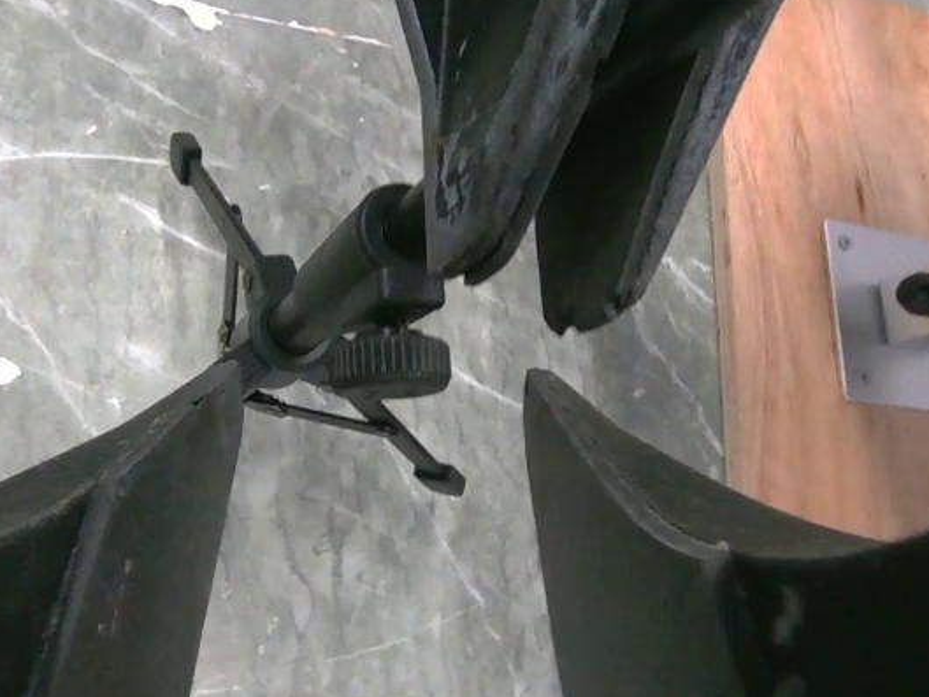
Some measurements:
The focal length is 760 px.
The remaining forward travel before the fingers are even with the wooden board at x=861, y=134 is 27.9 centimeters.
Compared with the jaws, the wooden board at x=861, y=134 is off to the right.
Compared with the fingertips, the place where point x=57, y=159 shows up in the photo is higher.
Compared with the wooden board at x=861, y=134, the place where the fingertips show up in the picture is lower.
